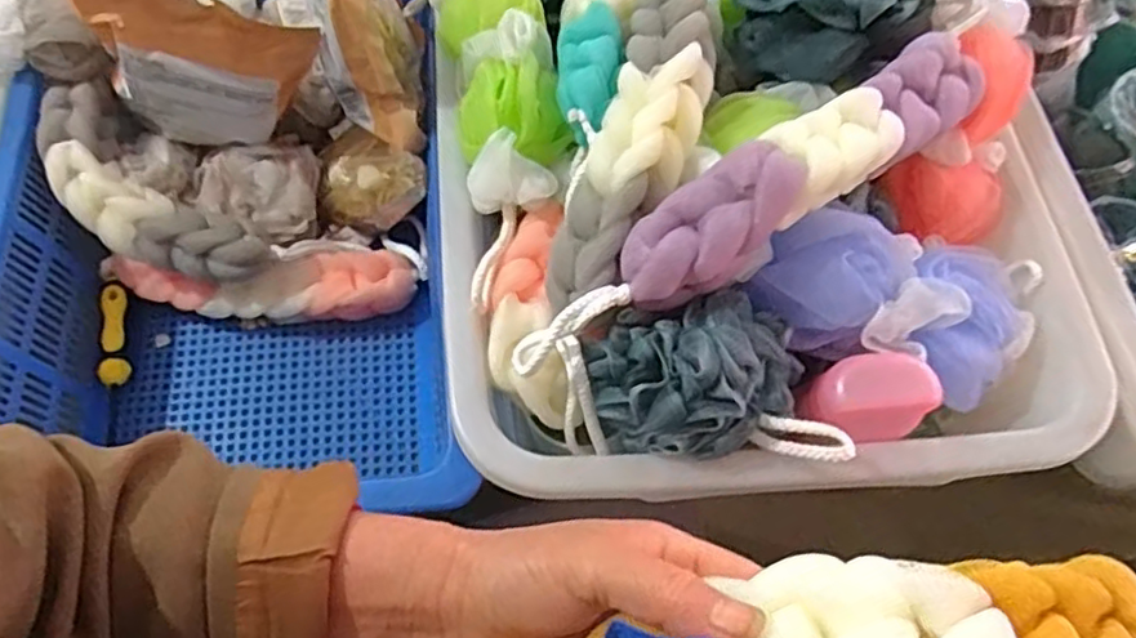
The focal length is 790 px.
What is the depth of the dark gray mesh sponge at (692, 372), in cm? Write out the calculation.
Edges: (587, 369), (803, 369)
Physical size ≈ 12.9 cm
Size in the image = 803 - 587 = 216 px
Depth = focal length · physical size / size in the image = 790 · 12.9 / 216 = 47.2 cm
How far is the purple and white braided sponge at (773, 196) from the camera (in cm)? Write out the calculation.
Edges: (518, 371), (964, 54)
Physical size ≈ 32.5 cm
Size in the image = √((964 - 518)² + (371 - 54)²) = 547 px
Depth = focal length · physical size / size in the image = 790 · 32.5 / 547 = 46.9 cm
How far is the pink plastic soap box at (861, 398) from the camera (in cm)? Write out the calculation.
Edges: (796, 406), (943, 391)
Physical size ≈ 8.8 cm
Size in the image = √((943 - 796)² + (406 - 391)²) = 148 px
Depth = focal length · physical size / size in the image = 790 · 8.8 / 148 = 47.0 cm
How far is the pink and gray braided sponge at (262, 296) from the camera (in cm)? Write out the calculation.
Edges: (105, 279), (418, 269)
Physical size ≈ 26.4 cm
Size in the image = √((418 - 105)² + (279 - 269)²) = 313 px
Depth = focal length · physical size / size in the image = 790 · 26.4 / 313 = 66.6 cm
